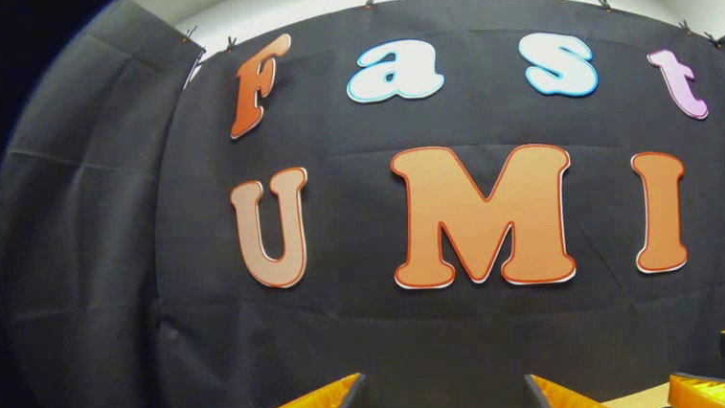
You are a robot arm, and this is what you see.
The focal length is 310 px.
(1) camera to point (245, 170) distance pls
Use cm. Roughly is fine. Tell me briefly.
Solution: In camera coordinates, point (245, 170) has a depth of 77 cm.
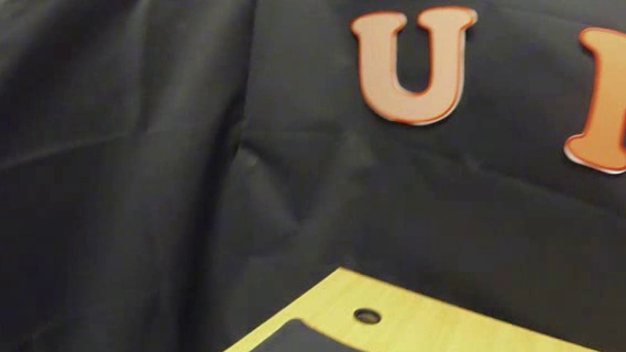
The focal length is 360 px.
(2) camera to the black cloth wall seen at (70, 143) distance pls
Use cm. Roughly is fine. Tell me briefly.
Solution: In camera coordinates, the black cloth wall seen at (70, 143) has a depth of 62 cm.
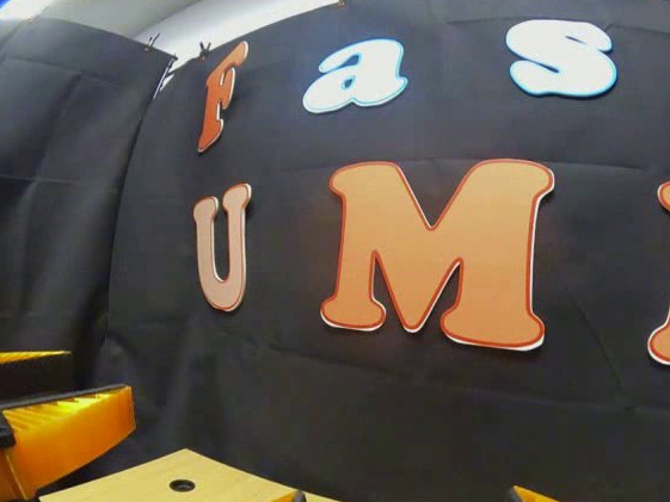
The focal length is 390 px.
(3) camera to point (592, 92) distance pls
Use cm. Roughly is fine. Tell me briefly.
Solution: In camera coordinates, point (592, 92) has a depth of 49 cm.
